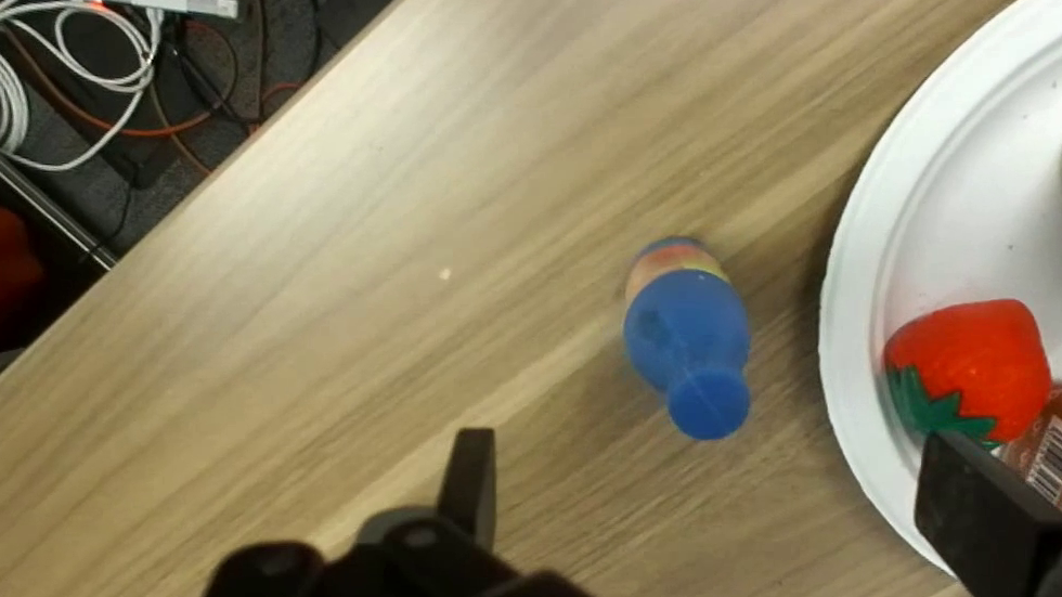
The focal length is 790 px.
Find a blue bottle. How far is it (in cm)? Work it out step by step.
Pixel: (684, 312)
Endpoints: (625, 339), (749, 337)
Apparent size = √((749 − 625)² + (339 − 337)²) = 124 px
Physical size ≈ 3.1 cm
Depth = focal length × physical size ÷ apparent size = 790 × 3.1 ÷ 124 = 19.8 cm
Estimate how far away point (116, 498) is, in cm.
31.1
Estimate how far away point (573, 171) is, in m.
0.259
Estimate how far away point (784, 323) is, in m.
0.270
